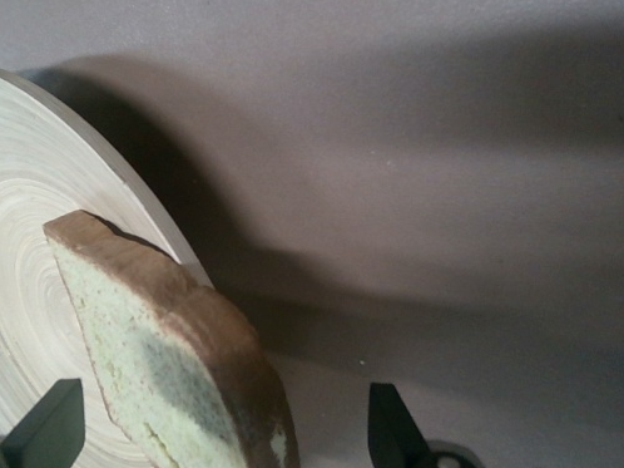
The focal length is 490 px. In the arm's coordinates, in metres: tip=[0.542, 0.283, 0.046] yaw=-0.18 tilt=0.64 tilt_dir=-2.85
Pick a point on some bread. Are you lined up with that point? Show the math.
Bread: at (188, 373)
Spot straight below the gripper: (230, 394)
Gap right in the image: about -0.005 m
Gap up in the image: about 0.016 m
Image right, in the arm's axes = (cos(yaw), sin(yaw)) = (cos(-0.18), sin(-0.18)) = (0.984, -0.179)
Image up, in the arm's axes = (-sin(yaw), cos(yaw)) = (0.179, 0.984)
Move = gap right * image right + gap up * image up = -0.005 * (0.984, -0.179) + 0.016 * (0.179, 0.984) = (-0.002, 0.017) m
New position = tip + move = (0.542, 0.283) + (-0.002, 0.017) = (0.540, 0.300) m
Length of the move = sqrt((-0.002)^2 + 0.017^2) = 0.017 m
Lined up (within 0.02 m)? 0.017 < 0.02, so yes
